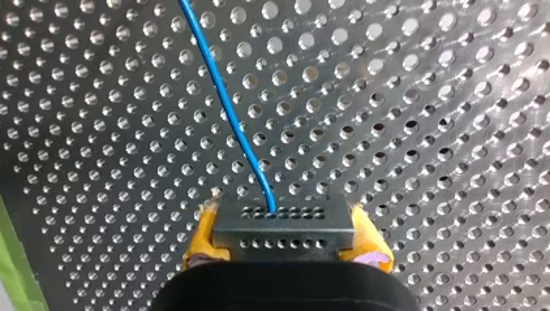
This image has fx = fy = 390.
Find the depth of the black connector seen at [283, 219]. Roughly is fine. about 0.13 metres
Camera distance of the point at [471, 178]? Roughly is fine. about 0.26 metres
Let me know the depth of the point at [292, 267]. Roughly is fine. about 0.10 metres
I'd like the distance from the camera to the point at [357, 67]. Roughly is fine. about 0.24 metres
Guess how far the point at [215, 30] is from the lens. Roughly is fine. about 0.25 metres
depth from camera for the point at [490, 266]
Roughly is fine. about 0.28 metres
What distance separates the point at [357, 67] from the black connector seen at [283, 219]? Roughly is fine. about 0.15 metres
